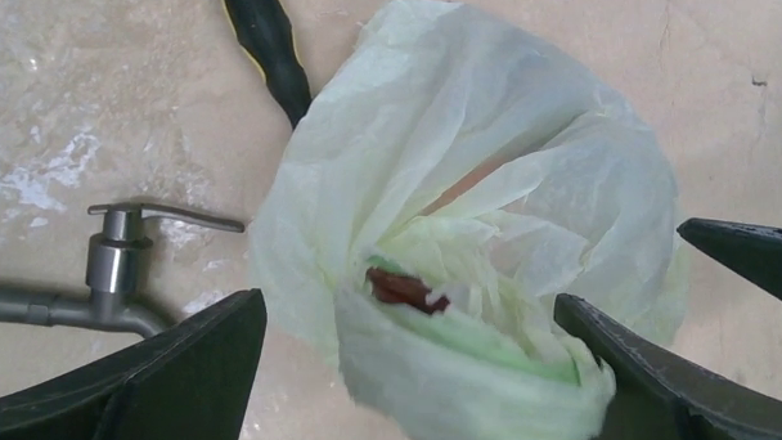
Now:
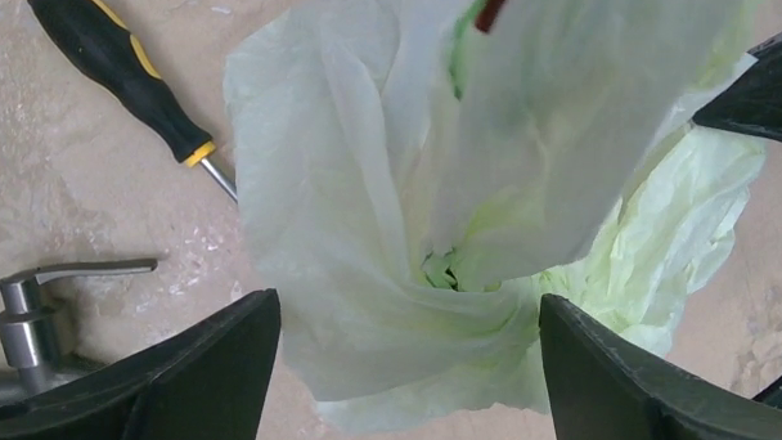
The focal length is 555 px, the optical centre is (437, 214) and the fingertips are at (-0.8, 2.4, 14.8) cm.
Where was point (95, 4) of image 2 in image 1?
out of view
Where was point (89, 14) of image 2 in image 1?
[268, 0]
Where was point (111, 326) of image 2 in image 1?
[179, 274]
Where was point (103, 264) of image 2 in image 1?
[199, 215]
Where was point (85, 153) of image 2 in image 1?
[209, 113]
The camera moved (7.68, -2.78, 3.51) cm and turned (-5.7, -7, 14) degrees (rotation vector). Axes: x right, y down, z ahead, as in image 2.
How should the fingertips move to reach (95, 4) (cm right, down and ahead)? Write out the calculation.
In image 1: out of view, so can't triangulate
Depth by eye ≈ 25.0 cm
Right of the camera ≈ -15.6 cm
Down from the camera ≈ -9.6 cm
From the fingertips = (right, down, depth) - fingertips = (-15.6, -9.6, 25.0) - (-0.8, 2.4, 14.8) = (-14.8, -12.0, 10.2) cm
Between the fingers? no
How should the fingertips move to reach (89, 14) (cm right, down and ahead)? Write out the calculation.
In image 1: (268, 0)
Lens distortion: small
Without the rotation = (268, 0) rotated by (5.7, 7, -14) degrees = (281, -17)
Shift in x = 281 - 89 = 192 px
Pixels from centre = 281 - 437 = -156 px
Depth = (focal length × move right - pixels from centre × move ahead) / shift = (555 × 7.68 - (-156) × 3.51) / 192 = (4262.4 - (-547.56)) / 192 = 4809.96 / 192 = 25.1 cm
Right of the camera ≈ -16.0 cm
Down from the camera ≈ -9.2 cm
From the fingertips = (right, down, depth) - fingertips = (-16.0, -9.2, 25.1) - (-0.8, 2.4, 14.8) = (-15.2, -11.6, 10.3) cm
Between the fingers? no
